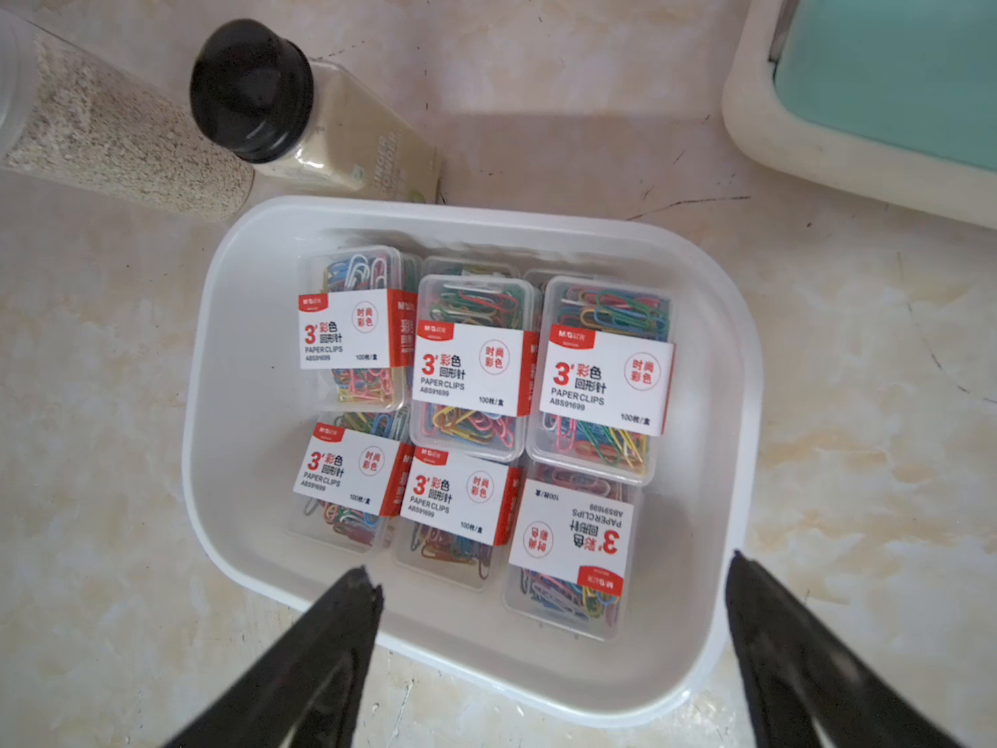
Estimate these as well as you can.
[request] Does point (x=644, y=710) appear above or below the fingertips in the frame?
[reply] Below.
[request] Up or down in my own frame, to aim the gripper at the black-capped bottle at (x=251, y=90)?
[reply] up
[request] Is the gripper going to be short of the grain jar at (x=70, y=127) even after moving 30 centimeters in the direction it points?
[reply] No.
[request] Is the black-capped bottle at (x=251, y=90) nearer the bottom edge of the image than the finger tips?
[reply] No.
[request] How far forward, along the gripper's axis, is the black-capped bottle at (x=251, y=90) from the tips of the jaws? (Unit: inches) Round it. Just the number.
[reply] 4
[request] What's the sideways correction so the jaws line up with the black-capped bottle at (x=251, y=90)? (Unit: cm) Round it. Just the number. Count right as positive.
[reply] -11
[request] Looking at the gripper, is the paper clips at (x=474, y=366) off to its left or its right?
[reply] left
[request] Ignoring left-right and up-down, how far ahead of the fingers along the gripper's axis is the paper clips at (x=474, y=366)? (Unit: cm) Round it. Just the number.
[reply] 10
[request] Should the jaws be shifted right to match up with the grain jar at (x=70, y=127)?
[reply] No.
